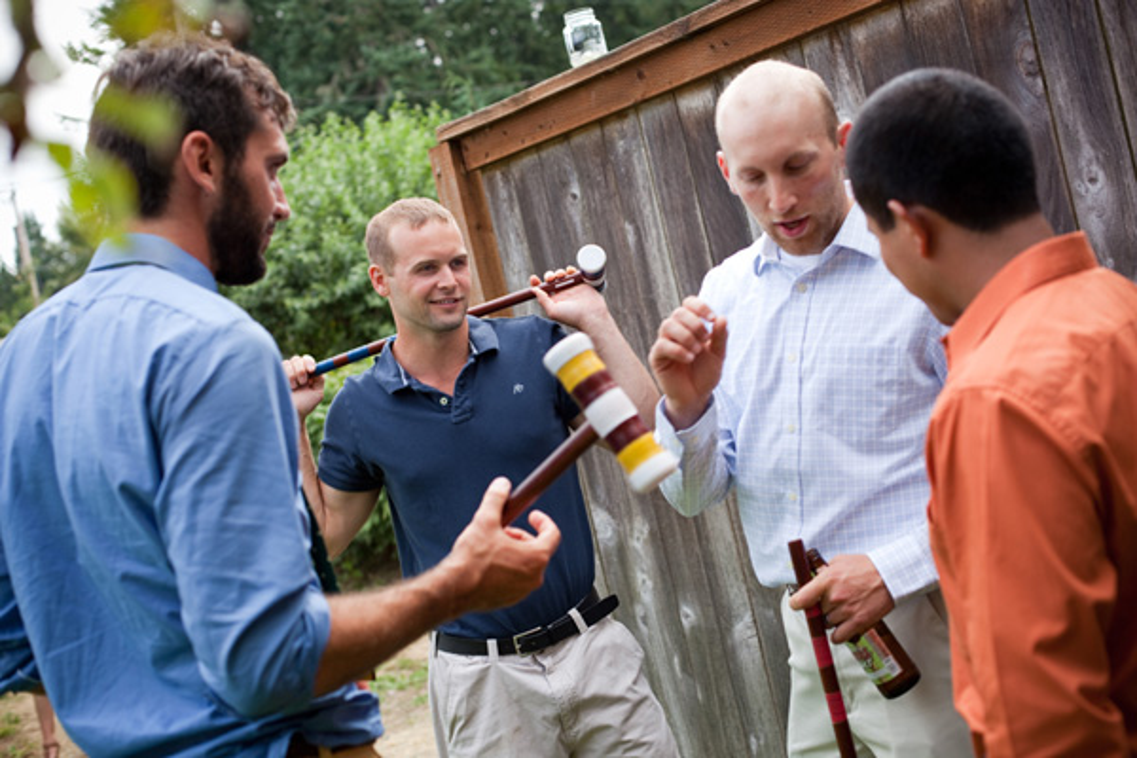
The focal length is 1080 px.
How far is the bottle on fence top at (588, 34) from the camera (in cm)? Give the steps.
Opposite edges: (574, 9), (589, 62)
True size ≈ 21.0 cm
Apparent size = √((589 - 574)² + (62 - 9)²) = 55 px
Distance = focal length · true size / apparent size = 1080 · 21.0 / 55 = 412.4 cm
